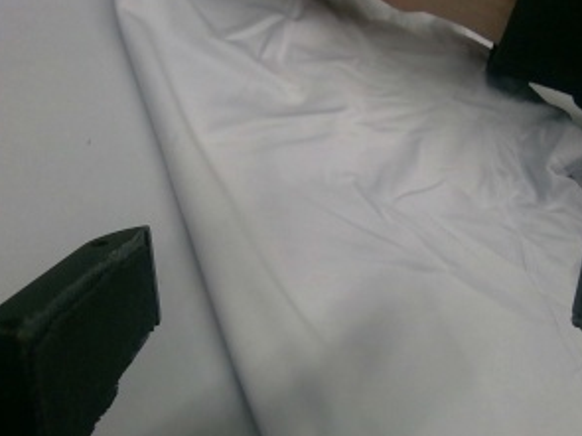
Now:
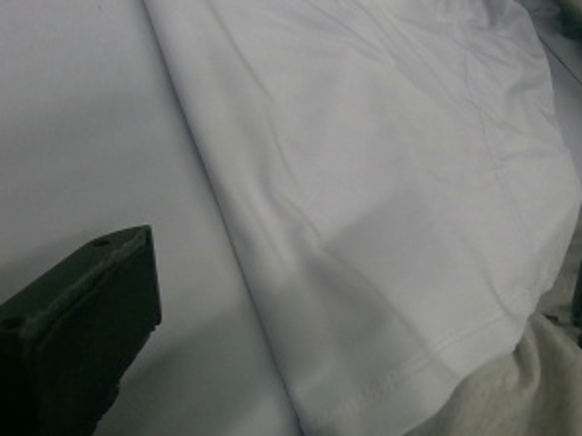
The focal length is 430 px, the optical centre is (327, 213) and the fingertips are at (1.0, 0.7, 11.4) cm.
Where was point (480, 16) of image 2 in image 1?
[527, 192]
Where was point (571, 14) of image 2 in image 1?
out of view
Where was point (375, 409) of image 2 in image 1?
out of view
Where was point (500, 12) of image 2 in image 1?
[547, 187]
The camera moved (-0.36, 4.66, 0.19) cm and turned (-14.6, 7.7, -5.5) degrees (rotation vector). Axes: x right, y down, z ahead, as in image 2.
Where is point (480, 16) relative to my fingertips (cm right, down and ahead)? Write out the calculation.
In image 1: (527, 192)
Lens distortion: small
With the camera's turn undone = (527, 192) rotated by (14.6, -7.7, 5.5) degrees = (473, 99)
Parallax in y = 99 - 16 = 83 px
Pixels from centre = 99 - 213 = -114 px
Depth = (focal length * move down - pixels from centre * move ahead) / parallax = (430 * 4.66 - (-114) * 0.19) / 83 = (2003.8 - (-21.66)) / 83 = 2025.46 / 83 = 24.4 cm
Right of the camera = (x - centre x) * depth / focal length = (480 - 327) * 24.4 / 430 = 8.7 cm
Down from the camera = (y - centre y) * depth / focal length = (16 - 213) * 24.4 / 430 = -11.2 cm
Offset = (right, down, depth) - fingertips = (8.7, -11.2, 24.4) - (1.0, 0.7, 11.4) = (7.7, -11.9, 13.0) cm
Between the fingers? no
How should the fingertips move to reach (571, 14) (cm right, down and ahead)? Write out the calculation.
In image 1: out of view, so can't triangulate
Depth by eye ≈ 27.7 cm
Right of the camera ≈ 15.9 cm
Down from the camera ≈ -13.0 cm
Offset = (right, down, depth) - fingertips = (15.9, -13.0, 27.7) - (1.0, 0.7, 11.4) = (14.9, -13.7, 16.3) cm
Between the fingers? no
